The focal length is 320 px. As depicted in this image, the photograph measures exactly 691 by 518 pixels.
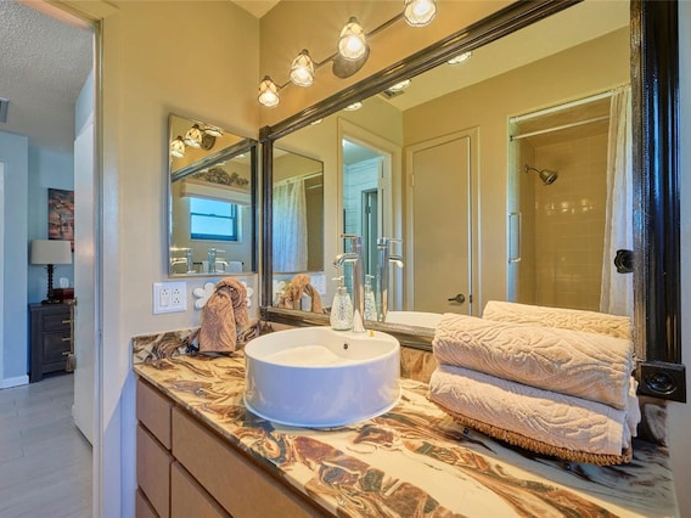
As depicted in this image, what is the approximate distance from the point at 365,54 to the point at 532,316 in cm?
106

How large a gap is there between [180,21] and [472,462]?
73.5 inches

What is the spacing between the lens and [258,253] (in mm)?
1652

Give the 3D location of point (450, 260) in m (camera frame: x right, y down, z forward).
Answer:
(0.35, 0.01, 1.05)

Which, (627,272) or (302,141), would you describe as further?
(302,141)

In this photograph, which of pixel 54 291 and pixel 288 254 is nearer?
pixel 288 254

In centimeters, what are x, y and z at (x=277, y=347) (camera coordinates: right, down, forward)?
(-24, 31, 111)

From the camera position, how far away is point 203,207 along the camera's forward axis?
1471mm

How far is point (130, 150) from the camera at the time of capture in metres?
1.22

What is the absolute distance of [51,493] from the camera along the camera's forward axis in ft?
5.47

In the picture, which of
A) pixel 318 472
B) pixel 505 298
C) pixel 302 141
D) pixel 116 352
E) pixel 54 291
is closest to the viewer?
pixel 318 472

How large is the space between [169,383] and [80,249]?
1.61 metres

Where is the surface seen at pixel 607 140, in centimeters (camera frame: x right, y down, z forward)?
(62, -28, 76)

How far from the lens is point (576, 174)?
80 centimetres

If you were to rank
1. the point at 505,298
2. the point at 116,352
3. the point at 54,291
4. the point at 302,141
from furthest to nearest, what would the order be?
the point at 54,291 → the point at 302,141 → the point at 116,352 → the point at 505,298

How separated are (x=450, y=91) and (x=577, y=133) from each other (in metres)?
0.40

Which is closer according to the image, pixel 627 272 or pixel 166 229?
pixel 627 272

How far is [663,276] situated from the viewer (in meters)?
0.65

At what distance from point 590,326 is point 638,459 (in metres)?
0.26

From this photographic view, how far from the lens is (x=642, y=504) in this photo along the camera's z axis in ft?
1.62

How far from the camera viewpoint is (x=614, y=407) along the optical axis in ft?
1.86

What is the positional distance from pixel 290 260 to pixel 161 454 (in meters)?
0.90

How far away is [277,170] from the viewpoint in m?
1.61
